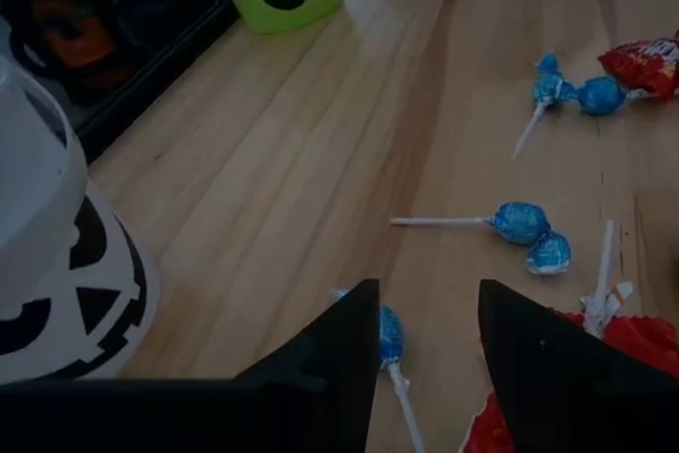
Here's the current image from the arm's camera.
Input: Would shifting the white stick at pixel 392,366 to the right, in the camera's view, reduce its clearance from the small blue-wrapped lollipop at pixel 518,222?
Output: Yes
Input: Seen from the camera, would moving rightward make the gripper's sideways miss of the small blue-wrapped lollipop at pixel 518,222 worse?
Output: No
